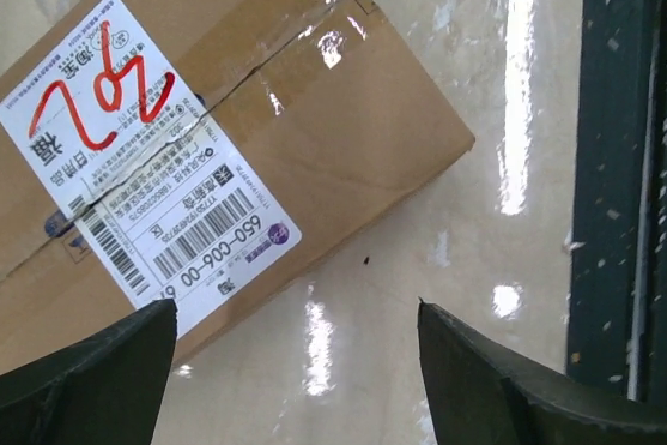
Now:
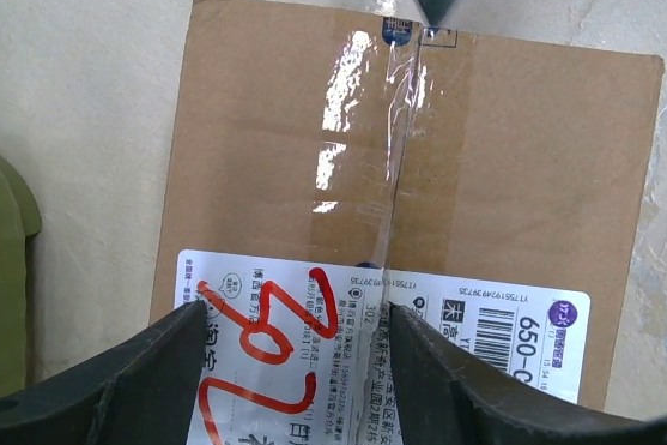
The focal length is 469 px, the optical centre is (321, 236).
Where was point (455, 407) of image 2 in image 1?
on the gripper
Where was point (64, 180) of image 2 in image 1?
out of view
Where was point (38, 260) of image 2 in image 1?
out of view
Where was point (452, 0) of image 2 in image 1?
out of view
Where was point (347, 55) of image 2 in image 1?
out of view
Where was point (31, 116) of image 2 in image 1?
out of view
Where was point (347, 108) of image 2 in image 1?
out of view
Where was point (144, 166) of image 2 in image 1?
out of view
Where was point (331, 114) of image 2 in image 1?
out of view
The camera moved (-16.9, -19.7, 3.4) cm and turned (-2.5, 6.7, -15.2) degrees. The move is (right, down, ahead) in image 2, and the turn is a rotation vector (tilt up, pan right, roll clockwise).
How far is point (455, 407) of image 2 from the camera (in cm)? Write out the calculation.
Same point in image 1: it moves with the camera, so can't triangulate
Estimated depth ≈ 7.8 cm
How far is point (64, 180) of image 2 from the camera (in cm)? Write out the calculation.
Same point in image 1: out of view, so can't triangulate
Estimated depth ≈ 24.8 cm
